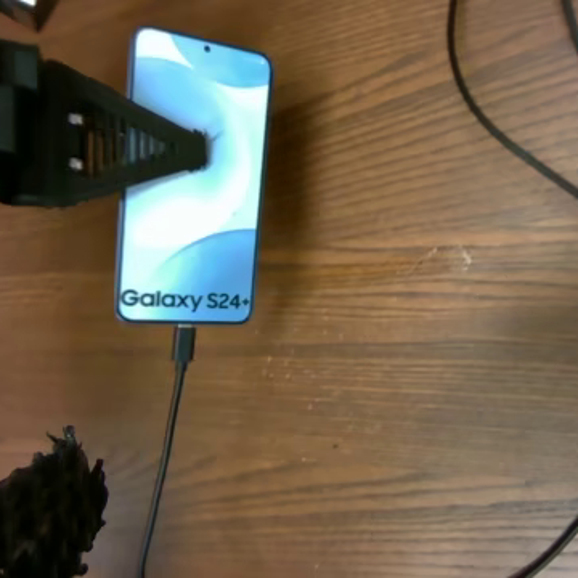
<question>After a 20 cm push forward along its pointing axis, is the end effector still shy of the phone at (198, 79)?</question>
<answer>Yep.</answer>
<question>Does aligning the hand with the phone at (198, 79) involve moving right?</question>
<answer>Nope.</answer>
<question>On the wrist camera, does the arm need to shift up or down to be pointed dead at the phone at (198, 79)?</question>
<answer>Up.</answer>
